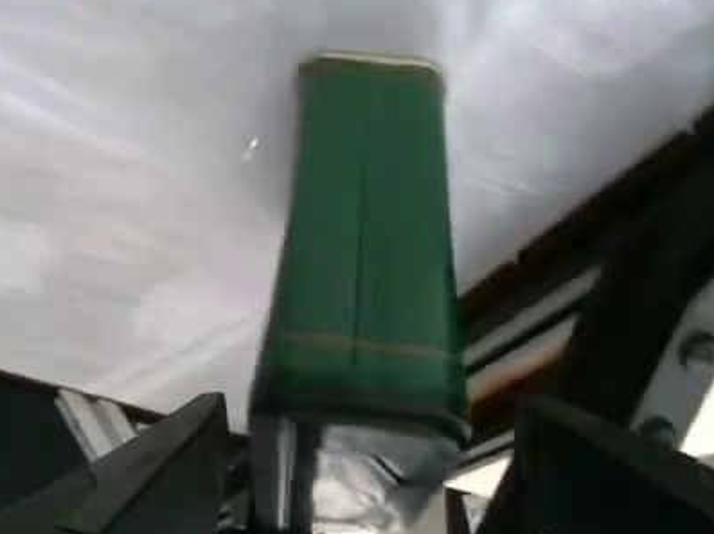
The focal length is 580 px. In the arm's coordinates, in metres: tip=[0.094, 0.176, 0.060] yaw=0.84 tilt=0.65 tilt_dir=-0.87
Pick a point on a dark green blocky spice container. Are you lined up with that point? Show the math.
Dark green blocky spice container: at (358, 403)
Going straight down, the gripper lands at: (377, 415)
Gap right in the picture ~ -0.004 m
Gap up in the picture ~ 0.024 m
Picture right, in the arm's axes = (cos(yaw), sin(yaw)) = (cos(0.84), sin(0.84)) = (0.667, 0.745)
Picture up, in the arm's axes = (-sin(yaw), cos(yaw)) = (-0.745, 0.667)
Move = gap right * picture right + gap up * picture up = -0.004 * (0.667, 0.745) + 0.024 * (-0.745, 0.667) = (-0.021, 0.013) m
Target = tip + move = (0.094, 0.176) + (-0.021, 0.013) = (0.073, 0.189) m
Distance to move = sqrt((-0.021)**2 + 0.013**2) = 0.025 m
Lined up (within 0.02 m)? 0.025 >= 0.02, so no
